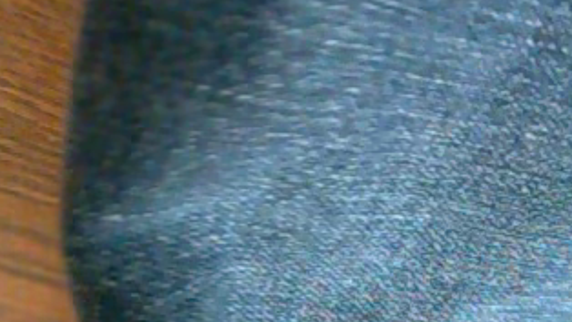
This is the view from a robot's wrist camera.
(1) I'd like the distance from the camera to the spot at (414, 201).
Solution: approximately 14.3 centimetres
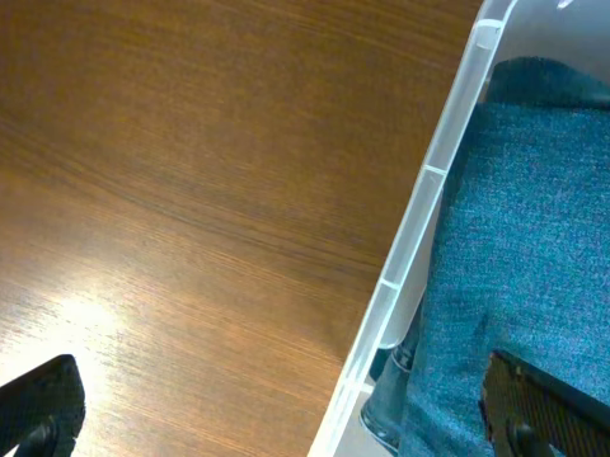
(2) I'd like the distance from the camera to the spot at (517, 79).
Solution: approximately 18.4 centimetres
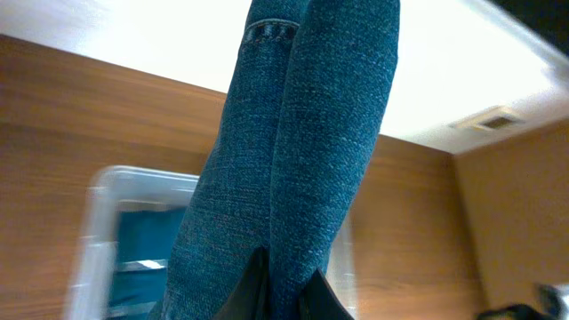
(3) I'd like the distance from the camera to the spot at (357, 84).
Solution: approximately 7.6 centimetres
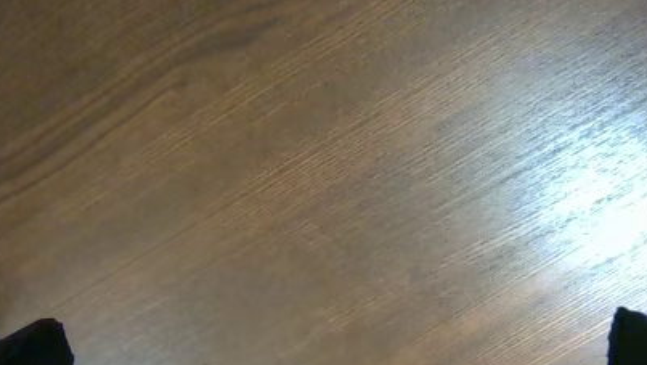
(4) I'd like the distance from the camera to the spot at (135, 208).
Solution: approximately 31.5 centimetres
